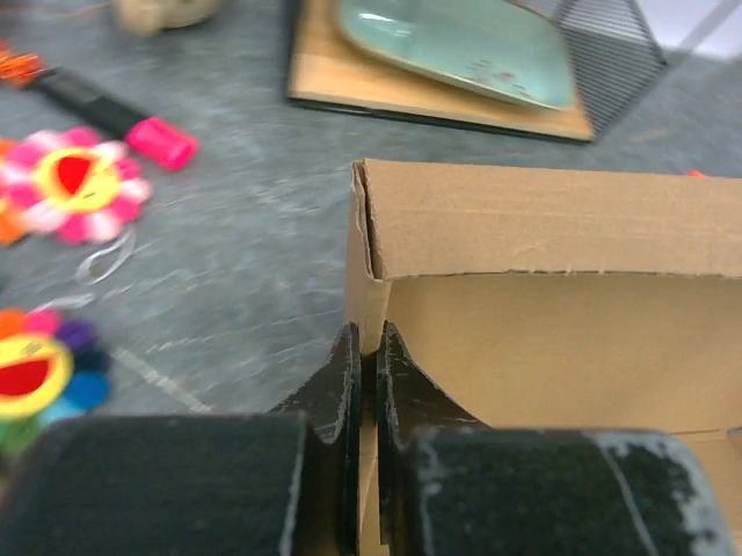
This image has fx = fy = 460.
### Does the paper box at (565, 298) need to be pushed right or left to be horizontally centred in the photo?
Left

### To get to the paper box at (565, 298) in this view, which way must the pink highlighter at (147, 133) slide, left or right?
Right

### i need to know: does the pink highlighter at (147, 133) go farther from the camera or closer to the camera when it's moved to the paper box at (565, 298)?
Closer

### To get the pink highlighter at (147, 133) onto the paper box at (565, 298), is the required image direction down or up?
Down

